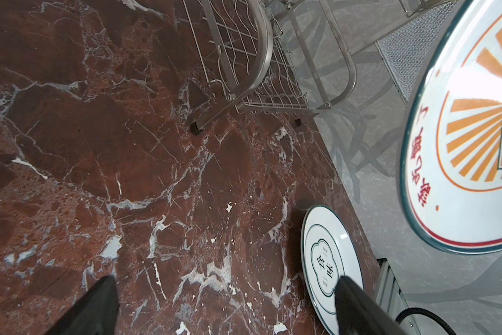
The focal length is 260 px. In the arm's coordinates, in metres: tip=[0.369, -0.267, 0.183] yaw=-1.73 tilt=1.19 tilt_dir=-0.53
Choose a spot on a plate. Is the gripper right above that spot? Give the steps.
Plate: at (491, 181)
Spot straight below the gripper: (73, 312)
Gap right in the image: about 0.173 m
Gap up in the image: about 0.067 m
Image right, in the arm's axes = (cos(yaw), sin(yaw)) = (cos(-1.73), sin(-1.73)) = (-0.159, -0.987)
Image up, in the arm's axes = (-sin(yaw), cos(yaw)) = (0.987, -0.159)
Move = gap right * image right + gap up * image up = 0.173 * (-0.159, -0.987) + 0.067 * (0.987, -0.159) = (0.039, -0.181) m
Target = tip + move = (0.369, -0.267) + (0.039, -0.181) = (0.408, -0.448) m
Length of the move = sqrt(0.039^2 + (-0.181)^2) = 0.185 m
Lined up (within 0.02 m)? 0.185 >= 0.02, so no
